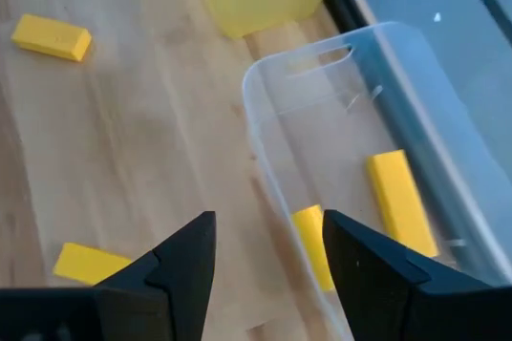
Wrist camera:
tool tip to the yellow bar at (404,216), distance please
7.3 in.

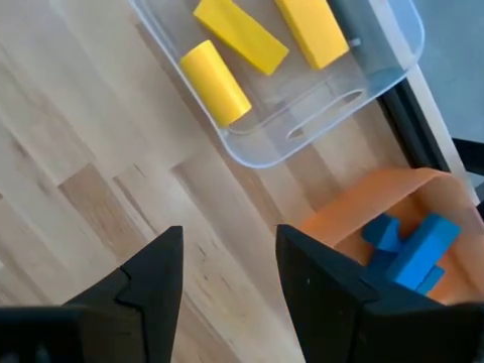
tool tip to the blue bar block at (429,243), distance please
9.7 in.

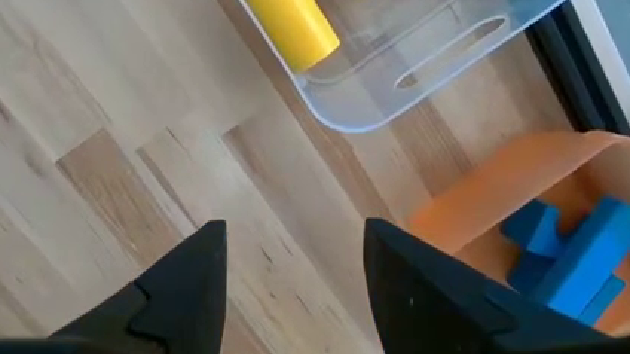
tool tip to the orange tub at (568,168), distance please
7.7 in.

